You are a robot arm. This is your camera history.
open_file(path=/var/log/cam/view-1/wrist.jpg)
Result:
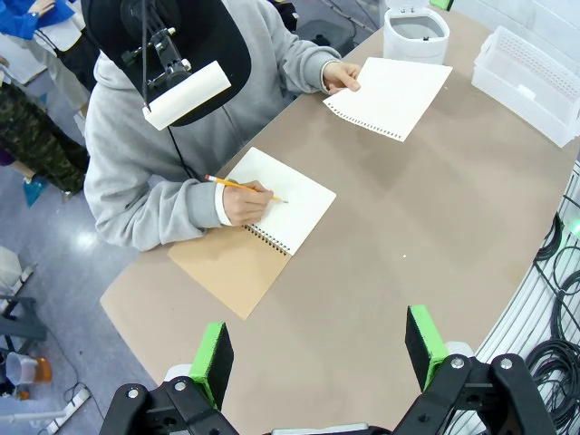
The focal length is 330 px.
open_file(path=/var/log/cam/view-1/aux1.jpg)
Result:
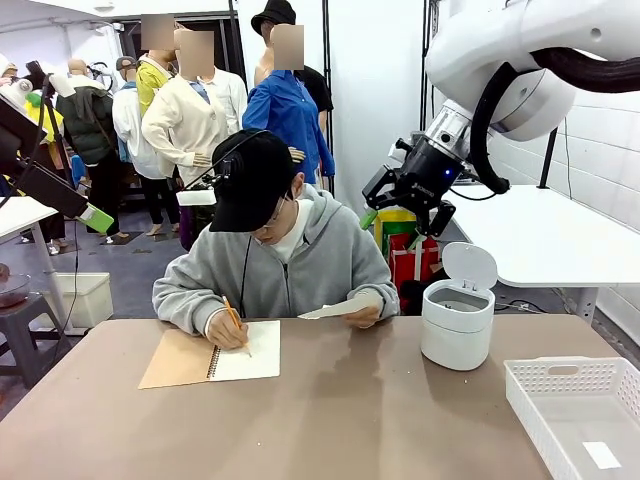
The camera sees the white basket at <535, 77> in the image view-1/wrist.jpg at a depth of 606 mm.
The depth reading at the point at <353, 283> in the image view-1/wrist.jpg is 546 mm.
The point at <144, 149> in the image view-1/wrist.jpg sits 593 mm from the camera.
